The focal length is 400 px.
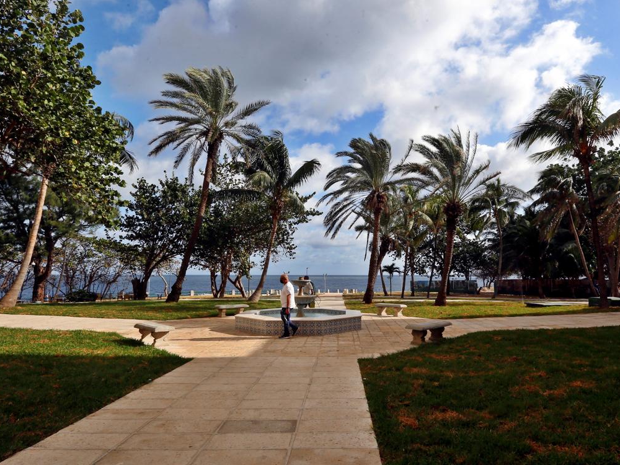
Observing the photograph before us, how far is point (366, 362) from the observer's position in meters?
7.53

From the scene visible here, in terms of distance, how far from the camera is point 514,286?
39.2 m

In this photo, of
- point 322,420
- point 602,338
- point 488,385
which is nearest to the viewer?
point 322,420

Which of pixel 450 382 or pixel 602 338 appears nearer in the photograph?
pixel 450 382

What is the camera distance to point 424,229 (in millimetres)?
24203

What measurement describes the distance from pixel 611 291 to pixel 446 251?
14617 mm

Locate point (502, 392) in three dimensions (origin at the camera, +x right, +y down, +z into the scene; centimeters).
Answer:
(250, 207, 501)

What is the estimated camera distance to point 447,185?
2073 centimetres

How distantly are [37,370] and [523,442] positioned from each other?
7055 mm

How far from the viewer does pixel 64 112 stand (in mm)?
12844

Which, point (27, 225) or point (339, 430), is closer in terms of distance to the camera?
point (339, 430)

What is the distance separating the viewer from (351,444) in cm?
376

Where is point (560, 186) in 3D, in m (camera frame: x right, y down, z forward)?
(16.58, -3.01, 25.37)

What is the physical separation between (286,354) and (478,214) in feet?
95.6

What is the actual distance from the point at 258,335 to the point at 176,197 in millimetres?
20969

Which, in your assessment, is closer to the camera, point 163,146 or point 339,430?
point 339,430

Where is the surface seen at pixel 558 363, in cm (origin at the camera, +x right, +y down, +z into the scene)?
(404, 213, 621)

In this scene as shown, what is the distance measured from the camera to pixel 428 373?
20.4 feet

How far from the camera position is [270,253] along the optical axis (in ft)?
79.5

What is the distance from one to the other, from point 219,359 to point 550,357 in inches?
245

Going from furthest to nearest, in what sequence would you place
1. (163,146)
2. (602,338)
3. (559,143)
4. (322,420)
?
(163,146) → (559,143) → (602,338) → (322,420)

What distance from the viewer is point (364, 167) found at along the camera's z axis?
23149 mm

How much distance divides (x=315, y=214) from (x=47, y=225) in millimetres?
17638
